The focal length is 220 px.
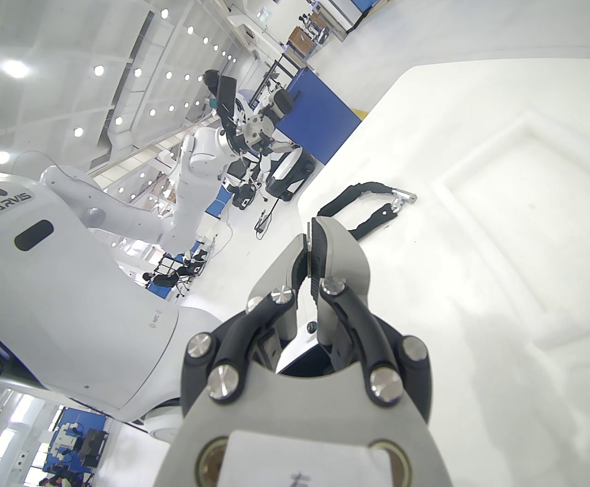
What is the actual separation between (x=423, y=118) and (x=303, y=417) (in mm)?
619

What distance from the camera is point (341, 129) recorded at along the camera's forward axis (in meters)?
1.59

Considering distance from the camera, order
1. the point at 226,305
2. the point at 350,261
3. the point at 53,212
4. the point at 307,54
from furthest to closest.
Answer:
the point at 307,54, the point at 226,305, the point at 53,212, the point at 350,261

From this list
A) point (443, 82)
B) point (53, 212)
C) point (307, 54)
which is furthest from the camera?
point (307, 54)

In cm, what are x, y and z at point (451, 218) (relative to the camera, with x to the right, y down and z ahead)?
(24.3, -1.5, 32.6)

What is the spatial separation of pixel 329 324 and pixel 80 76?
5578 mm

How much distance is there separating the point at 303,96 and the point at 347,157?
0.96 metres

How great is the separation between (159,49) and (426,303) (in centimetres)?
685.1

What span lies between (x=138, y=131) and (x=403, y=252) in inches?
282.17

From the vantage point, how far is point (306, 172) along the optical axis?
3.21 meters

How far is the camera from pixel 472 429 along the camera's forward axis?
188mm

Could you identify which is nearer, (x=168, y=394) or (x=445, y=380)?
(x=445, y=380)

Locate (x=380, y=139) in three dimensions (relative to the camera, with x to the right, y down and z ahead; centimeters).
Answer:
(25.1, -25.1, 62.1)

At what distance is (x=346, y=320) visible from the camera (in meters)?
0.07

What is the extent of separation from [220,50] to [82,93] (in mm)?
3468

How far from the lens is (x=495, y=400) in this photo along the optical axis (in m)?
0.19

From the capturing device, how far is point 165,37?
469.6 cm

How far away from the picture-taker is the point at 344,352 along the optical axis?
0.261ft

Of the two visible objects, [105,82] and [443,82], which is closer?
[443,82]

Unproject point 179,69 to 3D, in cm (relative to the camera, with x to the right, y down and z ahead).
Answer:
(-280.2, -399.5, 542.3)

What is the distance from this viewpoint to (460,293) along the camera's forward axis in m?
0.27

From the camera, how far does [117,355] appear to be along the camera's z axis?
0.35 m
